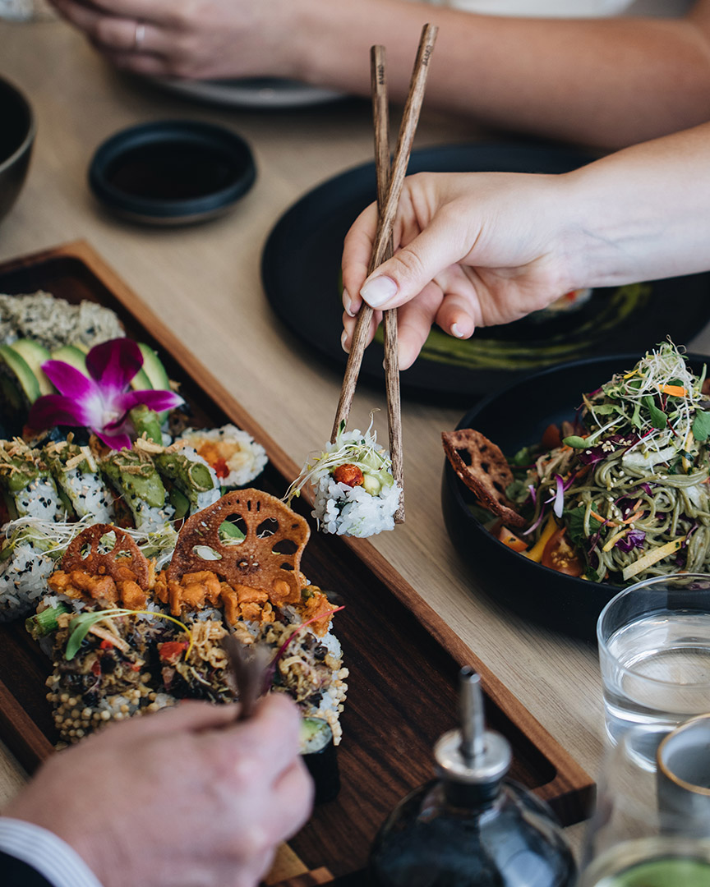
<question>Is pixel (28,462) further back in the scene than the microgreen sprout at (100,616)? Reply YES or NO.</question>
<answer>YES</answer>
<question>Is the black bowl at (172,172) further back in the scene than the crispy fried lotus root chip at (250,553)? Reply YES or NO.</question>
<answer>YES</answer>
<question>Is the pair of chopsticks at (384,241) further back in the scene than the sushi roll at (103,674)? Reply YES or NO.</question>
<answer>YES</answer>
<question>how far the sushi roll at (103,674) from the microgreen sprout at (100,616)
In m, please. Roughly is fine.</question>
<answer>0.02 m</answer>
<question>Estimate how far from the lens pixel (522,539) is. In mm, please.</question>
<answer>567 mm</answer>
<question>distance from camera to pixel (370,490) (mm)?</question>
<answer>534 mm</answer>
